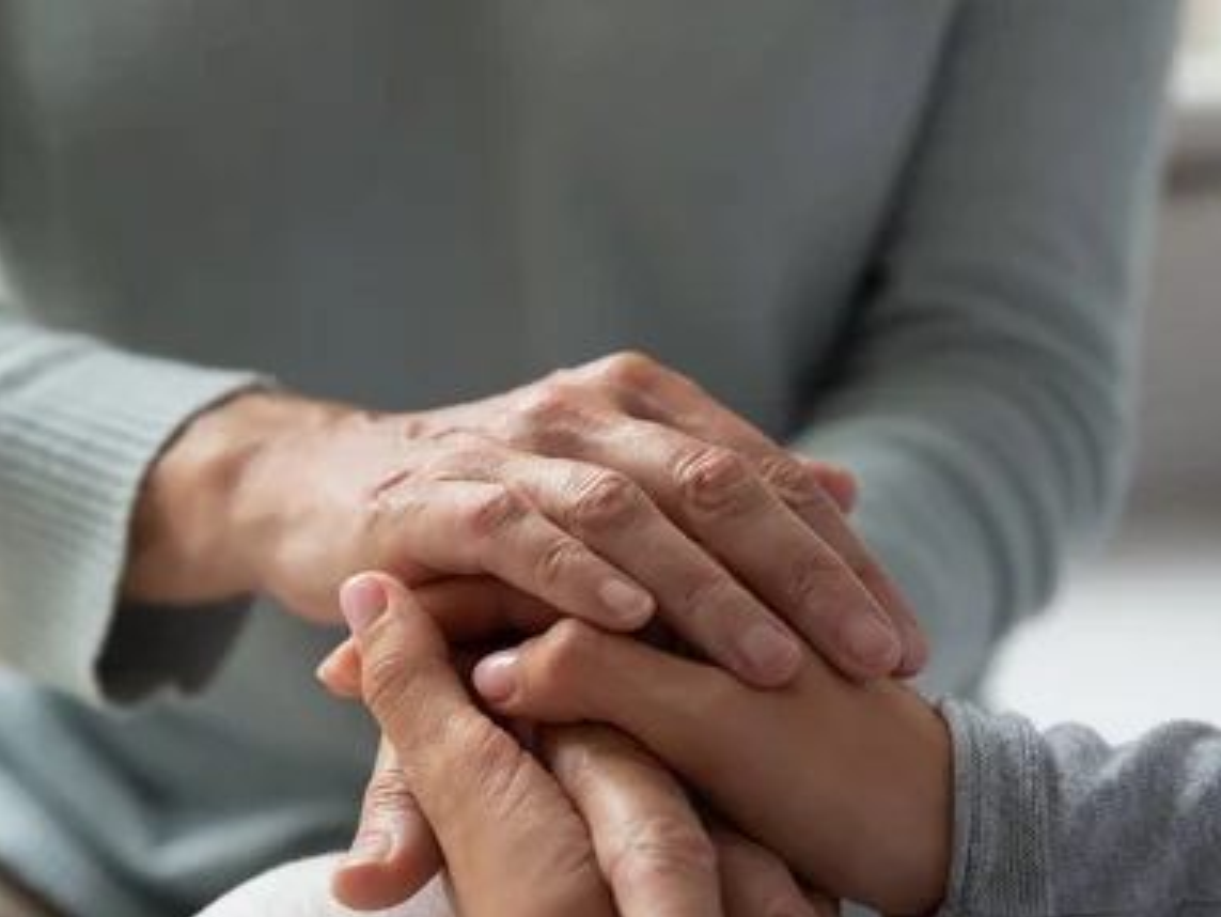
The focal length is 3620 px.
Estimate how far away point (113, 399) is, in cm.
80.9
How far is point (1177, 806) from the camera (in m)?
0.704
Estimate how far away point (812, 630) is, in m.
0.734
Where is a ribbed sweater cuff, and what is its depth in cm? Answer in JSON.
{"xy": [81, 495], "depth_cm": 81.1}
